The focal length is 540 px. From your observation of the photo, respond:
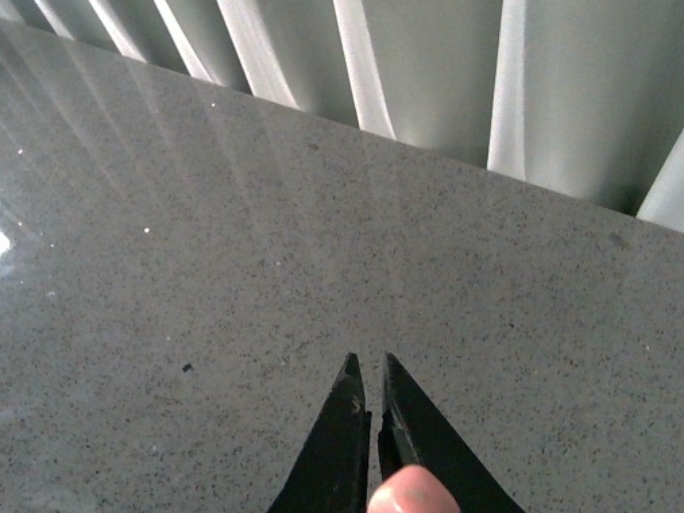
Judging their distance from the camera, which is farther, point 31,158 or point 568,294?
point 31,158

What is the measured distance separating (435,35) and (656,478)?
1.069 ft

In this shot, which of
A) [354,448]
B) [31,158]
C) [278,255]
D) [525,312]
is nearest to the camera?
[354,448]

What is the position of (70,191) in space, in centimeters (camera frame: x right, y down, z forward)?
(-29.8, -7.2, 57.0)

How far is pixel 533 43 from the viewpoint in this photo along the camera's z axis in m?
0.339

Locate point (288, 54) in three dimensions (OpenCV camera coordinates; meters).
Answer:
(-0.053, -0.196, 0.516)

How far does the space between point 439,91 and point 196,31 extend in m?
0.297

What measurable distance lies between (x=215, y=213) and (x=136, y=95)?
0.271 metres

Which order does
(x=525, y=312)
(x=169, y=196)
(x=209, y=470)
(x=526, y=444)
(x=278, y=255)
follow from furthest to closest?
(x=169, y=196) > (x=278, y=255) > (x=525, y=312) > (x=209, y=470) > (x=526, y=444)

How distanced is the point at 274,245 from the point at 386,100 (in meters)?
0.160

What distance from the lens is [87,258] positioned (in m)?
0.498

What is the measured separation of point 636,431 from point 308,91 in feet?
1.347

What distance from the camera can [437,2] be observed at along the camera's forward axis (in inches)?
15.32

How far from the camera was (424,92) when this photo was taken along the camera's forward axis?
1.500 ft

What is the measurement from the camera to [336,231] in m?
0.457

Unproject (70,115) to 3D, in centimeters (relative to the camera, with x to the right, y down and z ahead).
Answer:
(-35.0, -18.2, 66.8)

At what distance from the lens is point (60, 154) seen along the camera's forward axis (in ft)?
2.025

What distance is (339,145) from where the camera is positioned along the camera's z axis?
524 mm

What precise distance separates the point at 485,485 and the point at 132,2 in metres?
0.720

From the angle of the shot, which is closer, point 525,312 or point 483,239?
point 525,312

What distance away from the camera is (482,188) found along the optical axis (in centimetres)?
45.5

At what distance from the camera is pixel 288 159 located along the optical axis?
52.6cm

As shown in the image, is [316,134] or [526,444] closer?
[526,444]
